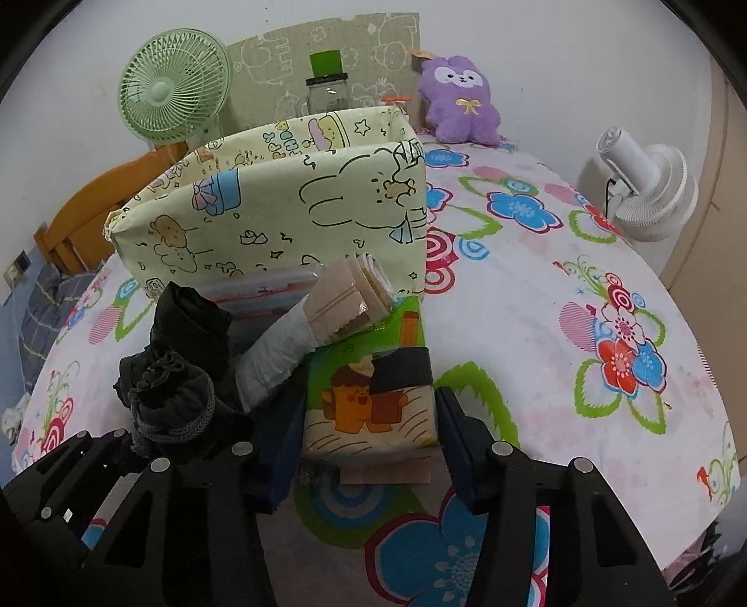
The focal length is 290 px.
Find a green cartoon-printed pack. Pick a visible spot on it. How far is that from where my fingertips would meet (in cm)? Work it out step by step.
Where the fingertips would meet: at (373, 399), depth ≈ 12.9 cm
Green cartoon-printed pack: at (374, 388), depth ≈ 10.6 cm
Ahead = object depth − fingertip depth = 10.6 − 12.9 = -2.3 cm
Right of the fingertips ≈ 0.0 cm
Down from the fingertips ≈ -1.1 cm
Straight-line distance = √(ahead² + right² + down²) = √((-2.3)² + 0.0² + (-1.1)²) = 2.5 cm
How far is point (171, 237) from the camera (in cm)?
12.7
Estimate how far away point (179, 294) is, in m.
0.12
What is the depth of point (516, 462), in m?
0.07
